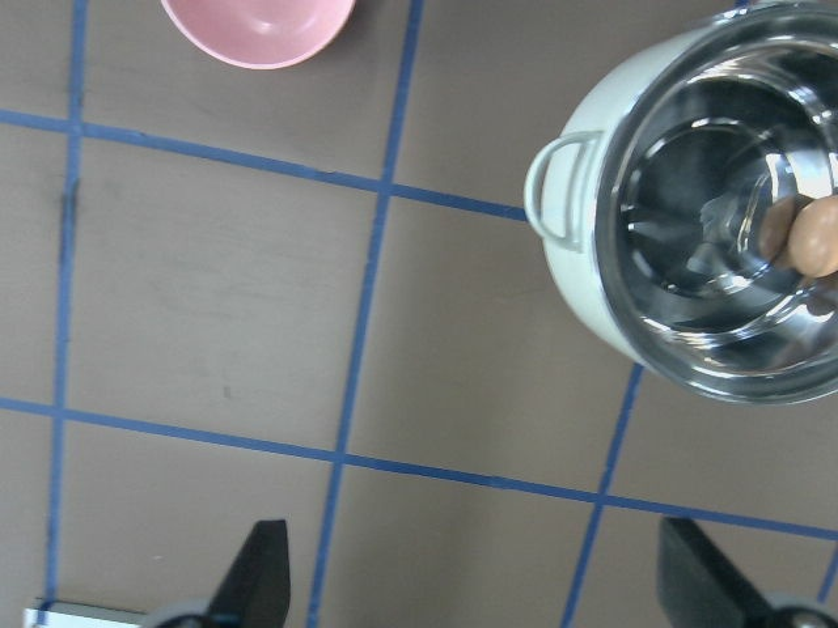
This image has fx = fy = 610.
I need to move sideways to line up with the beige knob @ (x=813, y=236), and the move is twenty-five centimetres to the right.
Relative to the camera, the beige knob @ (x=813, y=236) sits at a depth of forty-one centimetres.
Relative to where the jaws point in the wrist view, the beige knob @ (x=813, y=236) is nine centimetres up.
